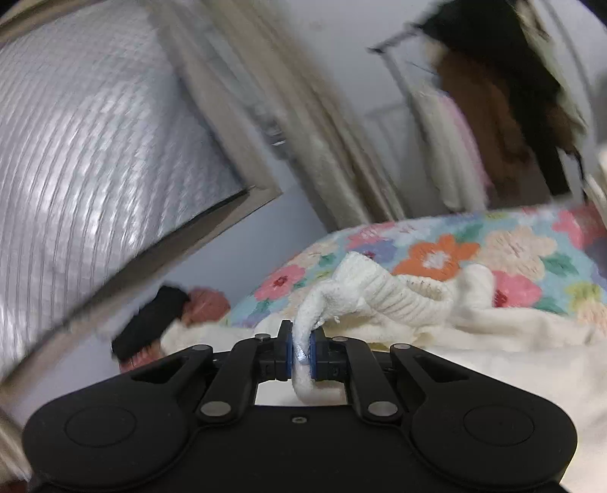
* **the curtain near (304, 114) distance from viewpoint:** 106.3 cm.
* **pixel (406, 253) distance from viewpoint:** 58.5 cm.
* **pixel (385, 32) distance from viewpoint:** 85.8 cm.
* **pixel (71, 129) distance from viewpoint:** 75.0 cm.
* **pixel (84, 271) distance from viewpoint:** 81.8 cm.
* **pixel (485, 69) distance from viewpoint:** 51.1 cm.
